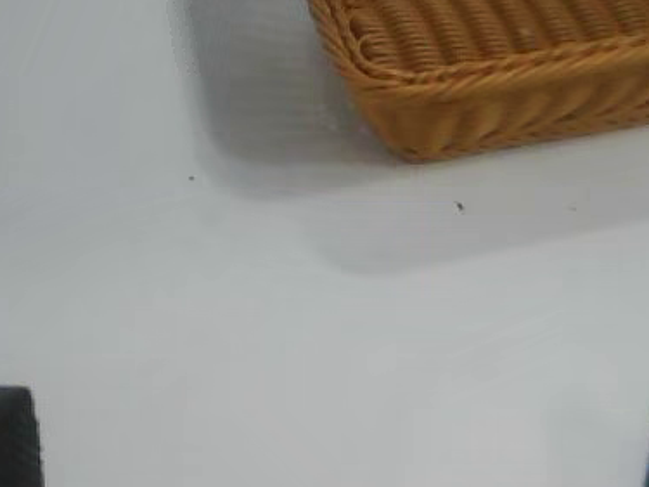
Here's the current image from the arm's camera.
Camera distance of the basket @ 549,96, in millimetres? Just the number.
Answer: 394
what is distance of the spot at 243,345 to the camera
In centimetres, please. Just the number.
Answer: 38.4
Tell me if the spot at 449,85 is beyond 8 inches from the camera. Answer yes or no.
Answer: yes
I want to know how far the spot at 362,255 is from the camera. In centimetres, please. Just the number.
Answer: 41.1
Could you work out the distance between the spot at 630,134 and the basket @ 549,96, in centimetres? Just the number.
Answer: 8.5
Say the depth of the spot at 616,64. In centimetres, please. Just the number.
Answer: 37.2
